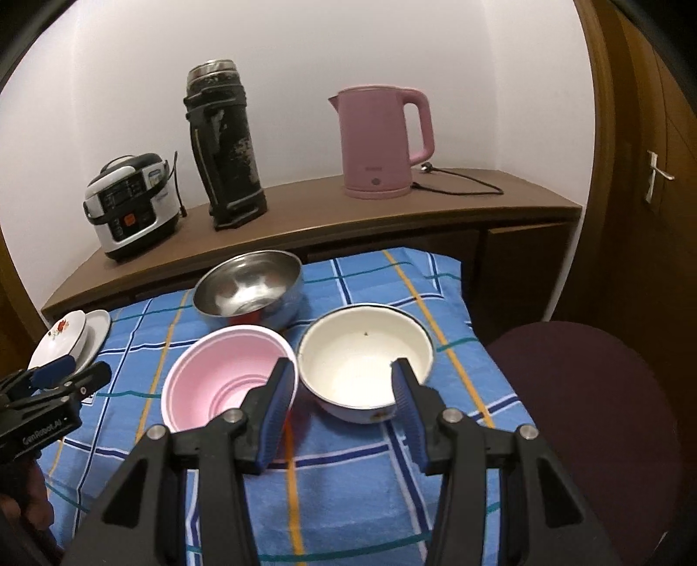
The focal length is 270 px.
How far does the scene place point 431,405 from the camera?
0.270 ft

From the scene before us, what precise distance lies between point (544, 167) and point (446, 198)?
441 millimetres

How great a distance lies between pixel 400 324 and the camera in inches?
9.10

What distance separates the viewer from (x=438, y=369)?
0.748 feet

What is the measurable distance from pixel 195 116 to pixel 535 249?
28.91 inches

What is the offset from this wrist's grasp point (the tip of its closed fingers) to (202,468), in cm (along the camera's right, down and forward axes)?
(-3.7, 0.8, -7.6)

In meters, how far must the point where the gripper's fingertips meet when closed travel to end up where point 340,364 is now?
0.112

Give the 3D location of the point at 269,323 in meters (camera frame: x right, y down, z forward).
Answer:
(-0.068, 0.024, 0.252)

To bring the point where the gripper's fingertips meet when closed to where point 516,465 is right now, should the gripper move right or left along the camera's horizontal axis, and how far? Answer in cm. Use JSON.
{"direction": "right", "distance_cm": 5.0}

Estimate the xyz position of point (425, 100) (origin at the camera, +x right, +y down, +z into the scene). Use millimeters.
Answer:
(167, -387, 398)

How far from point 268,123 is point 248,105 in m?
0.085

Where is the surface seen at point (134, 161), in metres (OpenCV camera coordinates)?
(-0.407, -0.271, 0.360)

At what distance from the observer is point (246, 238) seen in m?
0.406

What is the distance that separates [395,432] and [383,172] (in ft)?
1.456

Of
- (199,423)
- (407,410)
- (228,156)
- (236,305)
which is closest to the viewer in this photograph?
(407,410)

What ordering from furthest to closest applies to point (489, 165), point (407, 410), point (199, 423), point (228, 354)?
1. point (489, 165)
2. point (228, 354)
3. point (199, 423)
4. point (407, 410)

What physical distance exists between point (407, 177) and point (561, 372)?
47.1 centimetres

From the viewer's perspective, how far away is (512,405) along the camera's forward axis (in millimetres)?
181

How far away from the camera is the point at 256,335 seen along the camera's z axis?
0.217 metres

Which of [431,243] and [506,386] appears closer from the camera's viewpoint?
[506,386]

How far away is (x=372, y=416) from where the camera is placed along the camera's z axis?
0.549 feet

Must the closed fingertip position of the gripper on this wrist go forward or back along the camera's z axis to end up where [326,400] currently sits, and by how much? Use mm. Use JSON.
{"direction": "forward", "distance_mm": 33}

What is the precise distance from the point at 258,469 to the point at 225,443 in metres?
0.012

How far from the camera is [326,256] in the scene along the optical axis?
1.423ft

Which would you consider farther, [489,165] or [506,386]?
[489,165]

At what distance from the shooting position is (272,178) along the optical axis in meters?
0.707

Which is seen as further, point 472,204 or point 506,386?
point 472,204
